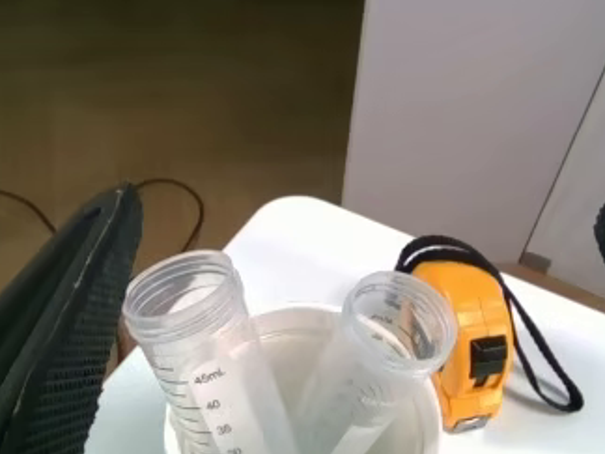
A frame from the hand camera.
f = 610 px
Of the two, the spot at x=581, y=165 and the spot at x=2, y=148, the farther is the spot at x=2, y=148.
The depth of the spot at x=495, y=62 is 0.93 metres.
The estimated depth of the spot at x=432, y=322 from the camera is 0.17 metres.
